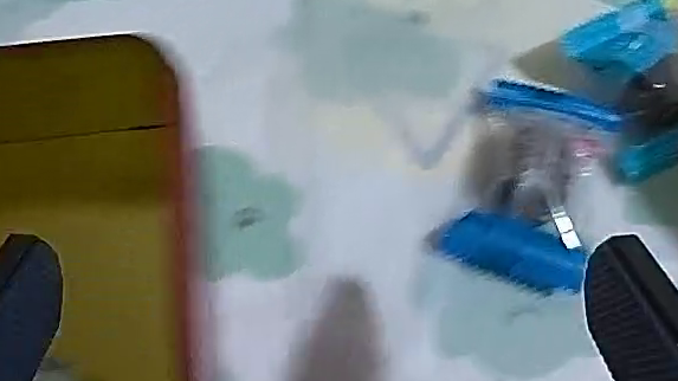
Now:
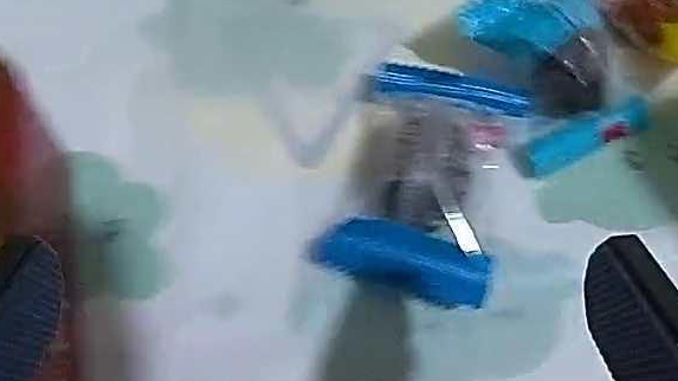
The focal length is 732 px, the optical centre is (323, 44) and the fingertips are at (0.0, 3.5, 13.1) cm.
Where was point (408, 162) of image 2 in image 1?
[520, 166]
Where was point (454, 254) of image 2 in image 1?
[558, 247]
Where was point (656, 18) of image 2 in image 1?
out of view
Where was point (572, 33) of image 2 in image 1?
[660, 60]
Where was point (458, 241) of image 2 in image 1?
[562, 236]
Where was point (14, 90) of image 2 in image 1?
[179, 85]
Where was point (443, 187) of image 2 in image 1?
[551, 188]
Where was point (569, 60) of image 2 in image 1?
[658, 84]
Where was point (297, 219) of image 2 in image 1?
[416, 213]
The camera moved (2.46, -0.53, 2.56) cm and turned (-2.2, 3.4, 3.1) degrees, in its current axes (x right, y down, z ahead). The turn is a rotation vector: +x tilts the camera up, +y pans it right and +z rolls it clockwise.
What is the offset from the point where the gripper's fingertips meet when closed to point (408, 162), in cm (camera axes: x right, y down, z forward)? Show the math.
Match in image 1: (520, 166)
Lens distortion: too large to triangulate
Depth ≈ 18.0 cm
Right of the camera = (x - centre x) × depth / focal length = (408 - 323) × 18.0 / 732 = 2.1 cm
Down from the camera = (y - centre y) × depth / focal length = (162 - 44) × 18.0 / 732 = 2.9 cm
From the fingertips = (right, down, depth) - fingertips = (2.1, 2.9, 18.0) - (0.0, 3.5, 13.1) = (2.1, -0.6, 4.9) cm
Between the fingers? no
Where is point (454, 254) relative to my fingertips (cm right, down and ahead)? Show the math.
Match in image 1: (558, 247)
Lens distortion: too large to triangulate
Depth ≈ 16.9 cm
Right of the camera ≈ 3.2 cm
Down from the camera ≈ 5.1 cm
From the fingertips = (right, down, depth) - fingertips = (3.2, 5.1, 16.9) - (0.0, 3.5, 13.1) = (3.2, 1.6, 3.8) cm
Between the fingers? no
